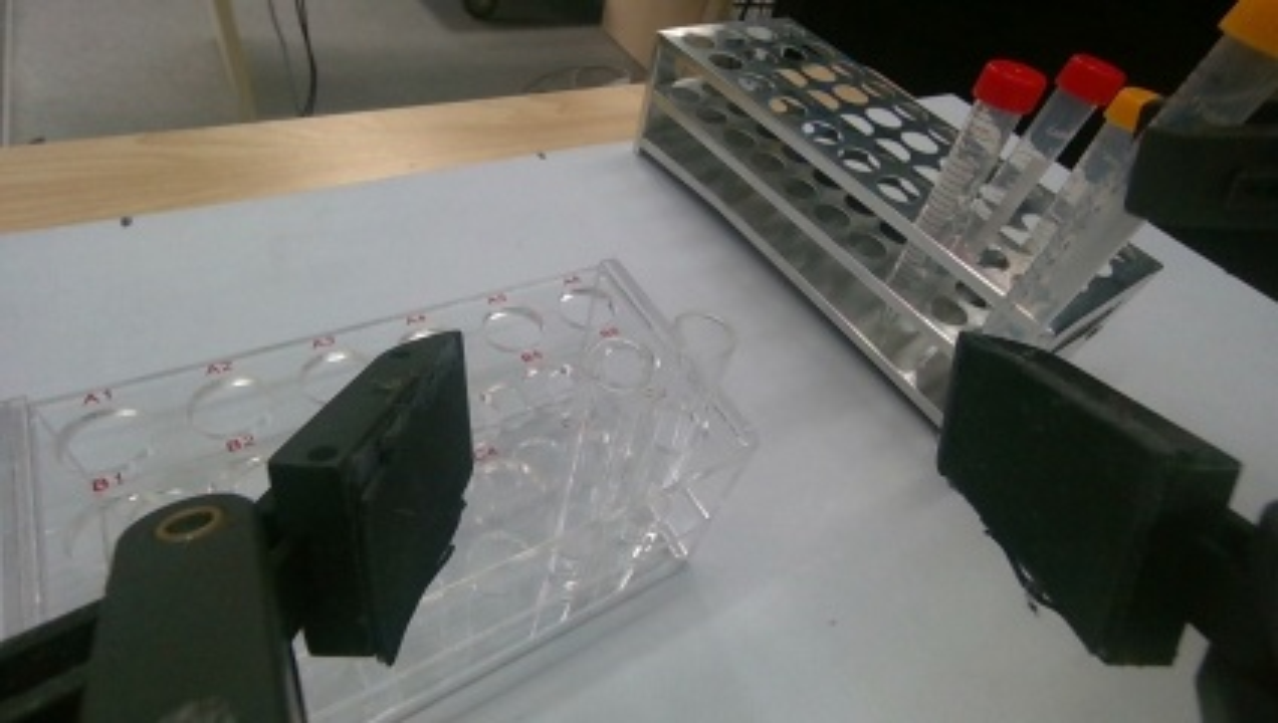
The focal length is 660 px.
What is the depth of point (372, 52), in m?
1.85
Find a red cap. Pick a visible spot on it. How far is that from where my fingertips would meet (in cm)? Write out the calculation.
Where the fingertips would meet: at (696, 373), depth: about 11.2 cm
Red cap: at (1008, 82), depth: about 22.3 cm
Forward = object depth - fingertip depth = 22.3 - 11.2 = 11.1 cm
Right of the fingertips: about 11.7 cm
Down from the fingertips: about -9.8 cm
Distance = sqrt(forward^2 + right^2 + down^2) = sqrt(11.1^2 + 11.7^2 + (-9.8)^2) = 18.9 cm
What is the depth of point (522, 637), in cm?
19.7
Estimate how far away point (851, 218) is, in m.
0.31
